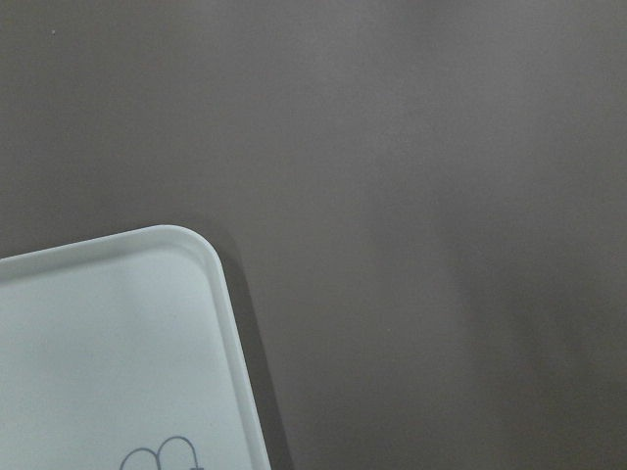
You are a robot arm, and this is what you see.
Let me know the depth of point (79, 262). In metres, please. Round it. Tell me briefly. Point (79, 262) sits about 0.27 m away.
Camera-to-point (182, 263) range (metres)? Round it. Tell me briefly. I'd estimate 0.28 m.
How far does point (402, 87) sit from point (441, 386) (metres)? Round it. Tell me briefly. Best guess: 0.21 m.
